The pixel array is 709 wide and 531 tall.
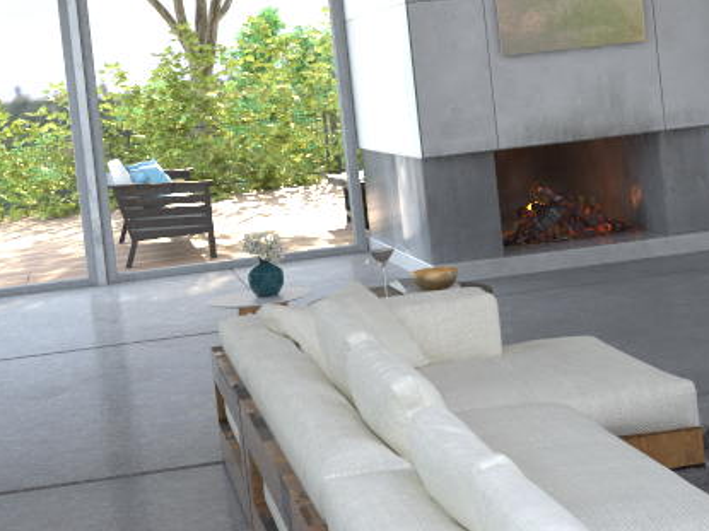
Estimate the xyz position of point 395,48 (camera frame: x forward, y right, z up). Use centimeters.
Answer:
(945, 26, 136)

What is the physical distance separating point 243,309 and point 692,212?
4.75 m

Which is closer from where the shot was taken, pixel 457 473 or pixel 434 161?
pixel 457 473

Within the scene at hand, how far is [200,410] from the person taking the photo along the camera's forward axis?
635 centimetres

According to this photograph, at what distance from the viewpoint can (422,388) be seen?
10.7ft

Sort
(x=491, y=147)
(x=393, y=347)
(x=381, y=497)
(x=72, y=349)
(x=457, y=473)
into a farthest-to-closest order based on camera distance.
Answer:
(x=491, y=147) > (x=72, y=349) > (x=393, y=347) > (x=381, y=497) > (x=457, y=473)

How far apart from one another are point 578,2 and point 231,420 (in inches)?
195

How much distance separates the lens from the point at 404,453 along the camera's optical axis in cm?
332

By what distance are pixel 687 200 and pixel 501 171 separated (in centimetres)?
206

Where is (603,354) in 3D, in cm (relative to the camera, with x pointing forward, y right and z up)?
(513, 83, -29)

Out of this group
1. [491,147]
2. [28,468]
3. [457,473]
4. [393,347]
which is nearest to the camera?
[457,473]

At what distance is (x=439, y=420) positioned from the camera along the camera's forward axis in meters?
2.96

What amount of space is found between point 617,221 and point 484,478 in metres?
7.65

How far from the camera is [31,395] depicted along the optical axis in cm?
705

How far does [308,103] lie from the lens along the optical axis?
11119 mm

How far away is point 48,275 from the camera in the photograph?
1092 centimetres

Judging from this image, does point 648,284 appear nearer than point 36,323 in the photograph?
Yes

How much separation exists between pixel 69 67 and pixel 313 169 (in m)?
1.94

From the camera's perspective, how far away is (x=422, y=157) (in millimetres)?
9124

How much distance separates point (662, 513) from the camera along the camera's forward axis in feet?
11.1

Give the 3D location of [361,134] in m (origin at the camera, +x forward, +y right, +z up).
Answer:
(10.99, 0.05, 0.96)

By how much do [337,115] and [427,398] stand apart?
316 inches

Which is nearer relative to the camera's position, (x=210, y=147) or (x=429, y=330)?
(x=429, y=330)
